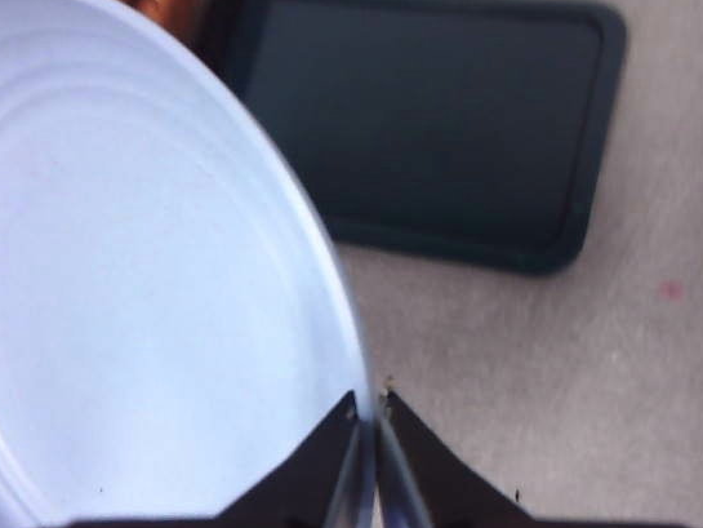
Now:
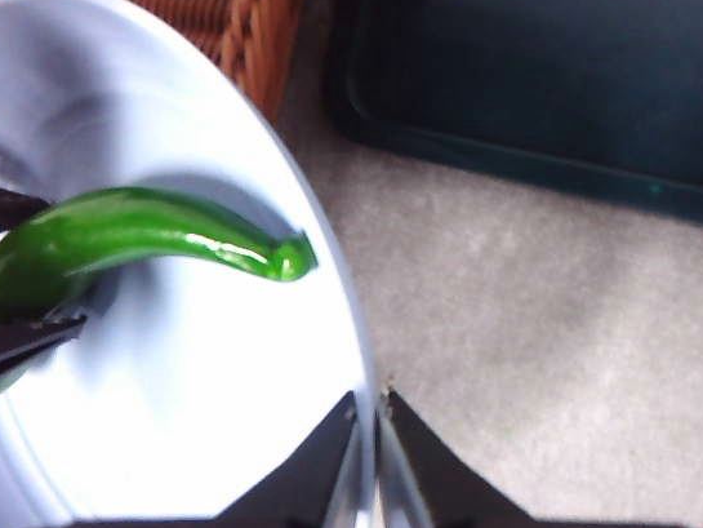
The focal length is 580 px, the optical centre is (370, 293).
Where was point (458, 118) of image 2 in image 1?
hidden
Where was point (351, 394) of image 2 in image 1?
on the gripper
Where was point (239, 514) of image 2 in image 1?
on the gripper
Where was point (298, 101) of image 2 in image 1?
hidden
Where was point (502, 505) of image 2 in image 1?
on the gripper
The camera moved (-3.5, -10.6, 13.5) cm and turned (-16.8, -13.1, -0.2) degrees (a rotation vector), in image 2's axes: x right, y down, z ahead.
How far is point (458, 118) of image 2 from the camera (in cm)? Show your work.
In image 1: hidden, so can't triangulate
Depth by eye: about 21.2 cm
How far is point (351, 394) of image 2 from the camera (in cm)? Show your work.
In image 1: it moves with the camera, so can't triangulate
Depth by eye: about 12.5 cm
